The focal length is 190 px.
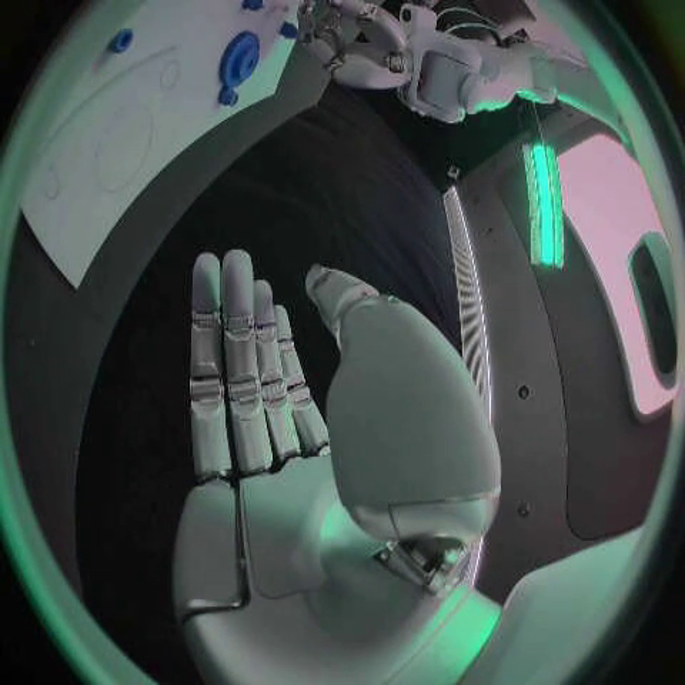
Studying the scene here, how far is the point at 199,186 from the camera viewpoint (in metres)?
0.220

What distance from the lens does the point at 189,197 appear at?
211 mm

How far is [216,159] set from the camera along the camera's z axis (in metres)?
0.220
